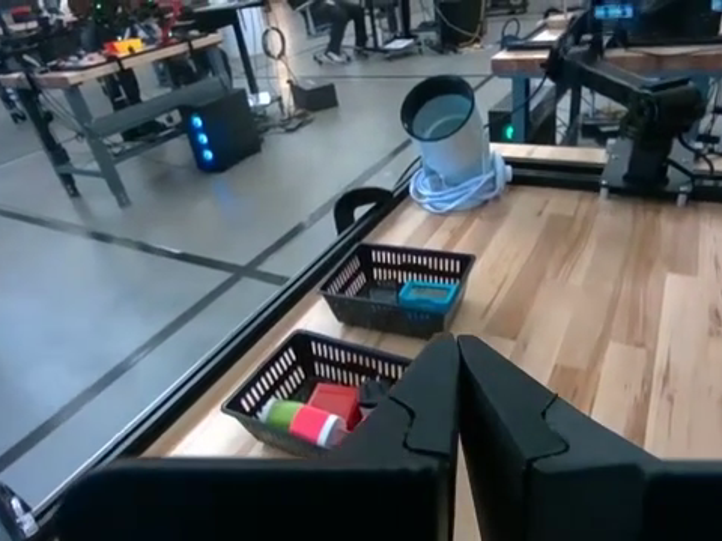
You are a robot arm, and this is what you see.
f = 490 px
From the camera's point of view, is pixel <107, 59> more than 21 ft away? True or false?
False
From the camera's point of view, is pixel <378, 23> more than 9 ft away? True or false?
True
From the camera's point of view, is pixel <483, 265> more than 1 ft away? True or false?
True
